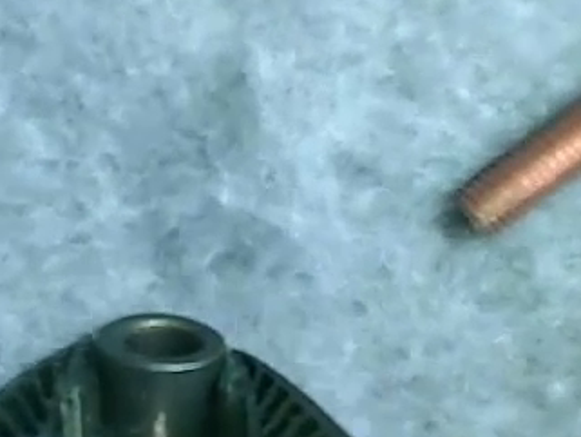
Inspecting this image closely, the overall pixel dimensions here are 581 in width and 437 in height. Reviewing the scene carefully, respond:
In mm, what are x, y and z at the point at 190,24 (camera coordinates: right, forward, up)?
(-14, 117, 28)

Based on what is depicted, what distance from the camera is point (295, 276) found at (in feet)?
0.42

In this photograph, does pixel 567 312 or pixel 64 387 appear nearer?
pixel 64 387

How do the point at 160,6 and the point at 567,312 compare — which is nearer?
the point at 160,6

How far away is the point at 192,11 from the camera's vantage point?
0.384 ft

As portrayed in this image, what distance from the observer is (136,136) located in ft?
0.39

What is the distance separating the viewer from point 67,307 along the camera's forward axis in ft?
0.40

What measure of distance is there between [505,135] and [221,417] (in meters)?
0.06

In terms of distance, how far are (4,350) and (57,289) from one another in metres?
0.01

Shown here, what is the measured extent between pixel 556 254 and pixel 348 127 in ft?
0.13

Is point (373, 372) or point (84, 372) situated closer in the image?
point (84, 372)

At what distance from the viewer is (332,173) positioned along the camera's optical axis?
0.13 metres

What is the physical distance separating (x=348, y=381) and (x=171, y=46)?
0.06 metres

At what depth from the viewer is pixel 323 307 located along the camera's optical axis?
0.13 m

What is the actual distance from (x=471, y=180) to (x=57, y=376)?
0.07m

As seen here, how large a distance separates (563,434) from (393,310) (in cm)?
3.6

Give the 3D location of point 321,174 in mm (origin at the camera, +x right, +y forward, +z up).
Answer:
(5, 126, 7)

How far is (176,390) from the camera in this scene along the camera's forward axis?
0.11m

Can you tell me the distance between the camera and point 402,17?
0.404 feet

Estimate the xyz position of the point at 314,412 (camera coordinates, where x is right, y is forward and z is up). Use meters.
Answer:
(0.003, 0.109, -0.026)

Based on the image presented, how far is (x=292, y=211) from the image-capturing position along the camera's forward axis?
0.413ft
